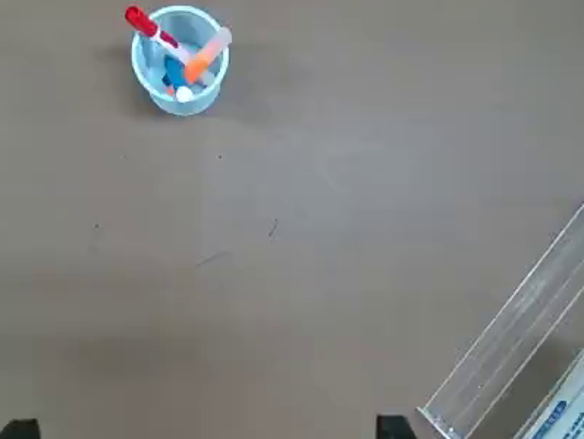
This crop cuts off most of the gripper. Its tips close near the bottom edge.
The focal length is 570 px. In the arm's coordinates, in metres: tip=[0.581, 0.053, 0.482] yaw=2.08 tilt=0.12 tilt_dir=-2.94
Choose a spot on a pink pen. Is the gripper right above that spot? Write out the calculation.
Pink pen: pixel (137, 19)
Where the gripper would land: (224, 268)
Gap right in the image ≈ -0.075 m
Gap up in the image ≈ 0.231 m
Image right, in the arm's axes = (cos(yaw), sin(yaw)) = (cos(2.08), sin(2.08)) = (-0.487, 0.873)
Image up, in the arm's axes = (-sin(yaw), cos(yaw)) = (-0.873, -0.487)
Move = gap right · image right + gap up · image up = -0.075 · (-0.487, 0.873) + 0.231 · (-0.873, -0.487) = (-0.165, -0.178) m
Goal = tip + move = (0.581, 0.053) + (-0.165, -0.178) = (0.416, -0.125) m
Length of the move = √((-0.165)² + (-0.178)²) = 0.243 m
Lined up (within 0.02 m)? 0.243 ≥ 0.02, so no
